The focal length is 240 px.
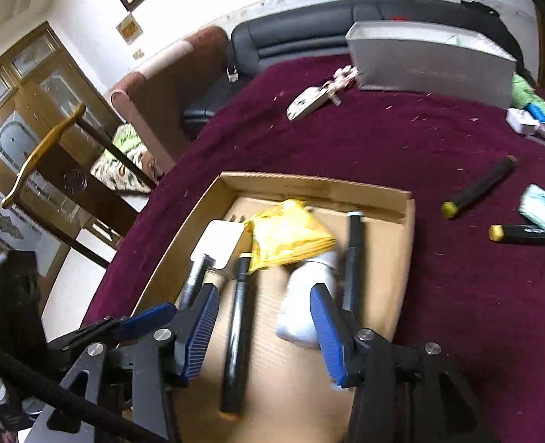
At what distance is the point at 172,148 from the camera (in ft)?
3.985

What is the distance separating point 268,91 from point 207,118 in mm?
810

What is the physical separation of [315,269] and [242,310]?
0.220 ft

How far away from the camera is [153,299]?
0.203 meters

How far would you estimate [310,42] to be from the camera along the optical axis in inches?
40.29

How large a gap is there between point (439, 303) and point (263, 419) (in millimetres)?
161

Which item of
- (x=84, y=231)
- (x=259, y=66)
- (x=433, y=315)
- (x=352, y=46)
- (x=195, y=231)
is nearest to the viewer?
(x=433, y=315)

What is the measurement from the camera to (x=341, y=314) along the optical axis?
0.300ft

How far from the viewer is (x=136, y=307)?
0.189m

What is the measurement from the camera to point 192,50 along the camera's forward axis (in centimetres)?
110.9

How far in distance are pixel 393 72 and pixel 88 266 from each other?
237.6 centimetres

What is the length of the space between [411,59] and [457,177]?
198mm

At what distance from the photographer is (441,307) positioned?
138 millimetres

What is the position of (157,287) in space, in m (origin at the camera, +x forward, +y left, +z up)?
(0.207, 0.113, -0.064)

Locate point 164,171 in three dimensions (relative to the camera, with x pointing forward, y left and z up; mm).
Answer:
(1346, 671, 316)

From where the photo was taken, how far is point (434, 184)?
0.649 ft

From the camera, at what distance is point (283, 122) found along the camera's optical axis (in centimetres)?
34.2

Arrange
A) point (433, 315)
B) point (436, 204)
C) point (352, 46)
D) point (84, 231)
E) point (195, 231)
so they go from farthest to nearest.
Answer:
1. point (84, 231)
2. point (352, 46)
3. point (195, 231)
4. point (436, 204)
5. point (433, 315)

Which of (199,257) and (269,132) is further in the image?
(269,132)

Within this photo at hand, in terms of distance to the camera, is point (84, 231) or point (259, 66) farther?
point (84, 231)

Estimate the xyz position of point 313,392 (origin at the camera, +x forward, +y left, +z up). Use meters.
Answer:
(0.135, -0.031, -0.121)

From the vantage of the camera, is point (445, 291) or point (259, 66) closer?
point (445, 291)

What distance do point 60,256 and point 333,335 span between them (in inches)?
122.39
